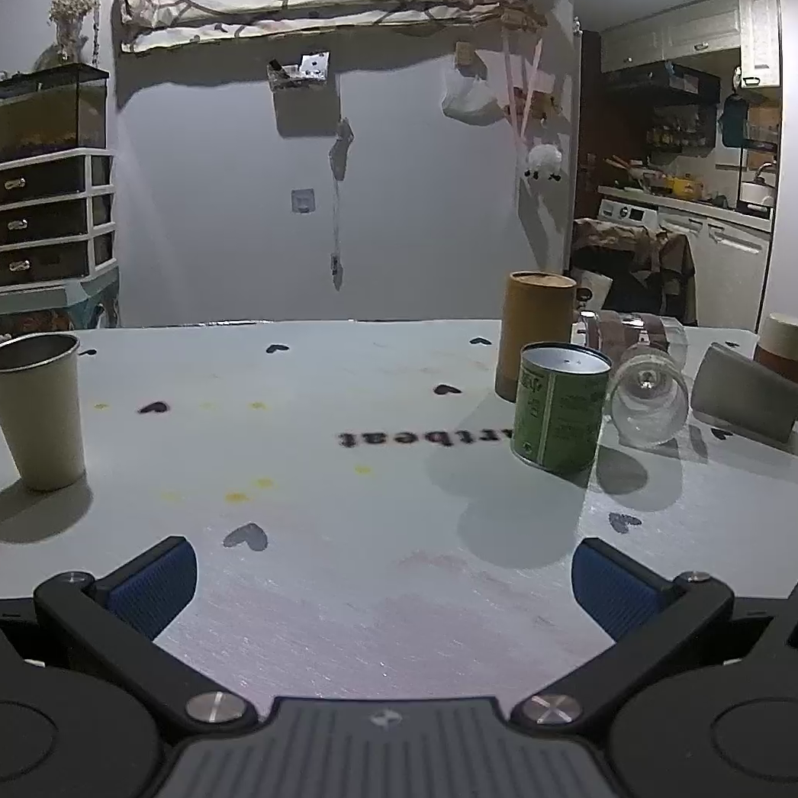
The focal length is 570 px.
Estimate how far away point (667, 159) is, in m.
3.040
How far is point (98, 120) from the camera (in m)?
1.053
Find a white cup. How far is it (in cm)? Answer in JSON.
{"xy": [31, 371], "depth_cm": 32.8}
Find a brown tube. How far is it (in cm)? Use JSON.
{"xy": [539, 302], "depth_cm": 49.9}
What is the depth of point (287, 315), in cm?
136.5
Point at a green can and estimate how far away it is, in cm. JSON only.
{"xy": [565, 381], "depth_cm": 39.9}
